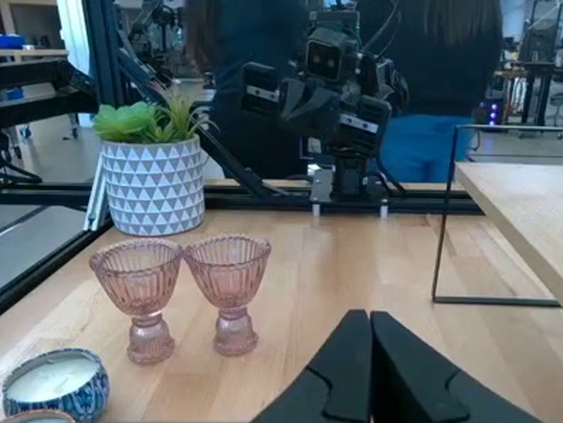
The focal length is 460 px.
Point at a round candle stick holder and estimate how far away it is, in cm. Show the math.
Position in the image: (61, 382)
Edges: (5, 377), (108, 389)
Size in the image = sqrt((108 - 5)^2 + (389 - 377)^2) = 104 px
True size: about 6.6 cm
Distance from the camera = focal length * true size / size in the image = 460 * 6.6 / 104 = 29.2 cm
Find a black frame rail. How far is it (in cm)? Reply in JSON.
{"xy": [458, 300], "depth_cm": 48.3}
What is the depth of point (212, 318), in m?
0.444
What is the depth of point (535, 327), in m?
0.443
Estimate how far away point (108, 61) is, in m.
0.653
